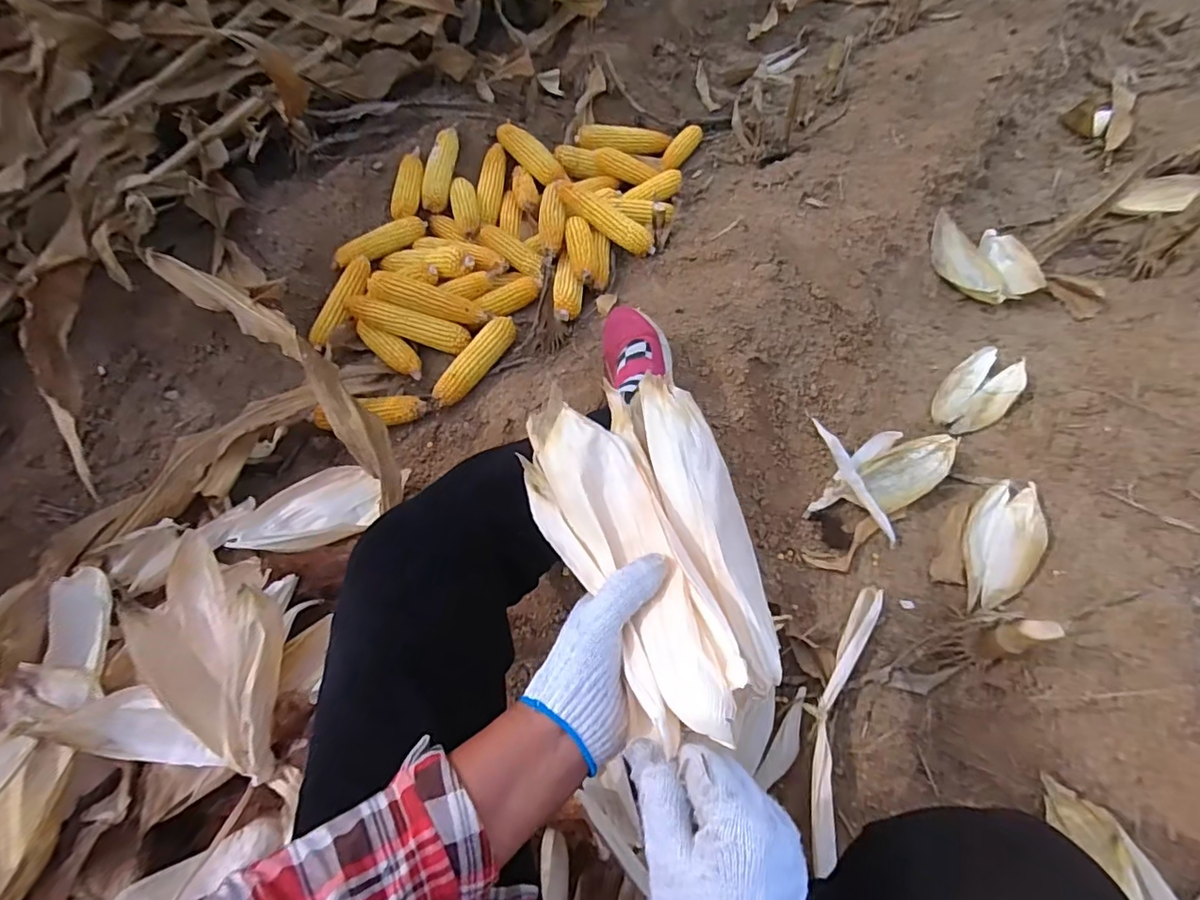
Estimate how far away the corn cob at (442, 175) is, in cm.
112.3
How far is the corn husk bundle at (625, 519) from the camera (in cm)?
37.5
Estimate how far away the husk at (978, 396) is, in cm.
94.6
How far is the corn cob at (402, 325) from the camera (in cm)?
95.2
